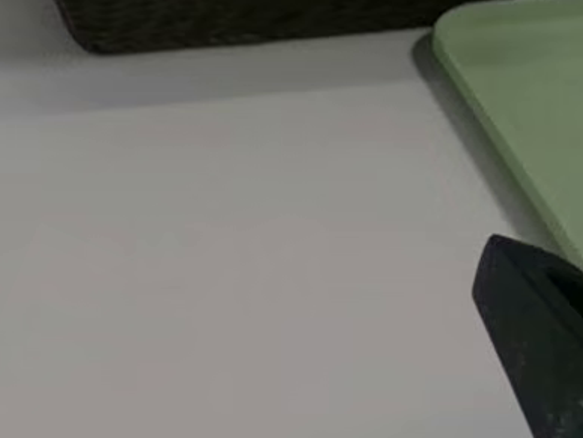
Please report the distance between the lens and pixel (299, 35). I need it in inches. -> 20.8 in
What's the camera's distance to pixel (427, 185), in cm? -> 44.2 cm
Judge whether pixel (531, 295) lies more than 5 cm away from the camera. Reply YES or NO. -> YES
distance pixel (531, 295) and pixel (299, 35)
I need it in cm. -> 42.2 cm
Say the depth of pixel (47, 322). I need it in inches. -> 14.2 in
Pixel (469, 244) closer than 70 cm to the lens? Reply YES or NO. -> YES
